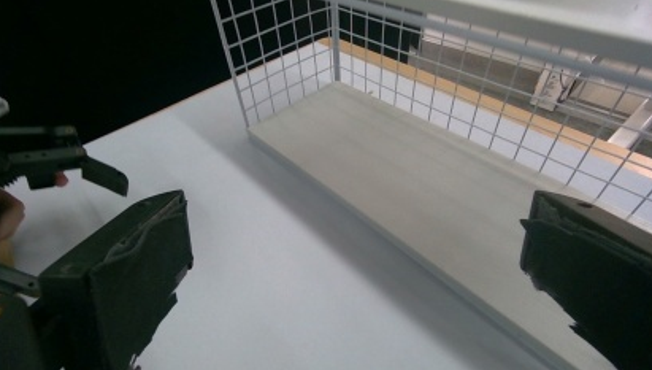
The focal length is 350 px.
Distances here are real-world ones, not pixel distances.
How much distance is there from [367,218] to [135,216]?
24.8cm

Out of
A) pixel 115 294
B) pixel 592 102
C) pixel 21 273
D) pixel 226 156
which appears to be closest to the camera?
pixel 115 294

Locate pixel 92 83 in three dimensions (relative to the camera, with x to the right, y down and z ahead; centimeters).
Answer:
(-69.0, -30.1, 100.8)

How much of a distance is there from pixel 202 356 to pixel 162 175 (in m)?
0.220

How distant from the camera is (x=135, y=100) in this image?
3.495 ft

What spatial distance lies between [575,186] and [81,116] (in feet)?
4.117

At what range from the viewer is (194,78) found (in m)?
1.046

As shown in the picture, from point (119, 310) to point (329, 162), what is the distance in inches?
12.15

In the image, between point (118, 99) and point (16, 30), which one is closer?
point (16, 30)

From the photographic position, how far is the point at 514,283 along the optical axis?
0.252 m

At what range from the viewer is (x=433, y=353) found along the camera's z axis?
0.780 feet

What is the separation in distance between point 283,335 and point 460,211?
0.592 ft

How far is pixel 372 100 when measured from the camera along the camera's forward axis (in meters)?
0.439

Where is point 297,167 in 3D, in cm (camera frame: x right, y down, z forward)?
(-3.0, -1.9, 36.6)

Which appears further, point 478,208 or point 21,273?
point 478,208

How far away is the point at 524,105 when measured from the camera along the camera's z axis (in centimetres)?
153.0

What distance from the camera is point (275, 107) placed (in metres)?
0.471

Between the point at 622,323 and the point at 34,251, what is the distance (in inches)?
17.08

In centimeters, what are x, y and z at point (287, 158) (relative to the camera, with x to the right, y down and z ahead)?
(-4.1, -2.9, 37.6)

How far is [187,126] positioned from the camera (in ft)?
1.508

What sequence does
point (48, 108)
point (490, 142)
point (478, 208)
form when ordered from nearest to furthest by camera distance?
point (478, 208) → point (490, 142) → point (48, 108)

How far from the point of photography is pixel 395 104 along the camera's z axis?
44.4cm

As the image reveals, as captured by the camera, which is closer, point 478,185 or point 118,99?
point 478,185
